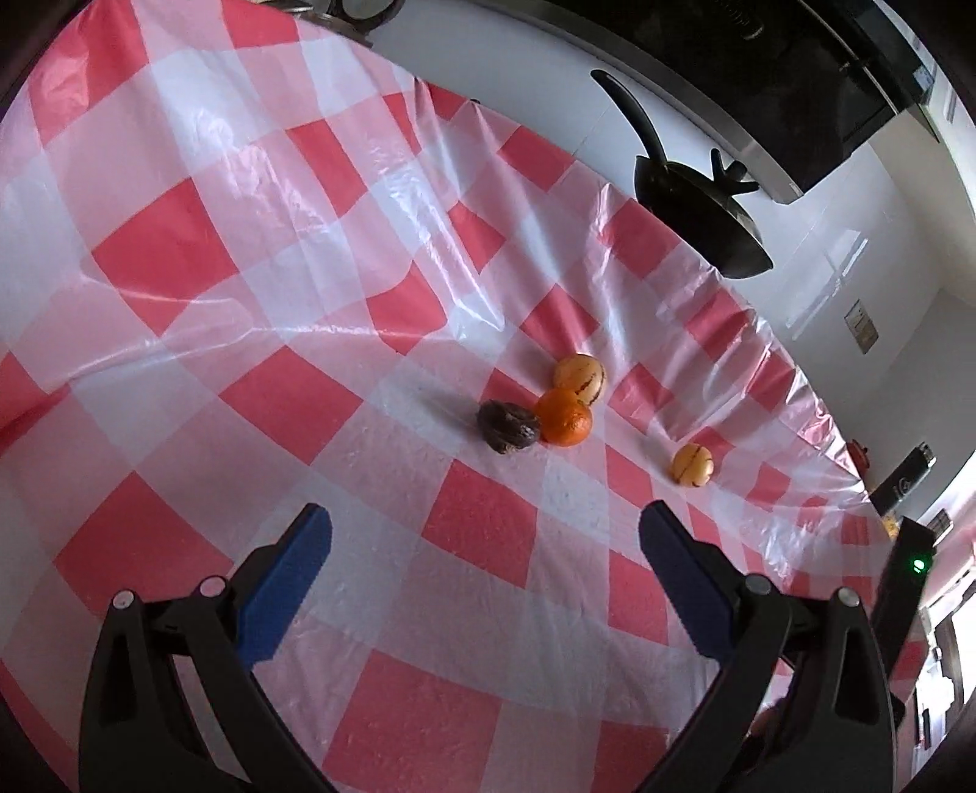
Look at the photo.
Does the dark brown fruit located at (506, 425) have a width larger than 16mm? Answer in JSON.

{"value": true}

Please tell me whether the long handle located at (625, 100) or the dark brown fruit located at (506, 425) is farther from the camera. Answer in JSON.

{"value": "long handle"}

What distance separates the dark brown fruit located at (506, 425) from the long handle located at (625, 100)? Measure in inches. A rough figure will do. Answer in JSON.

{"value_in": 16}

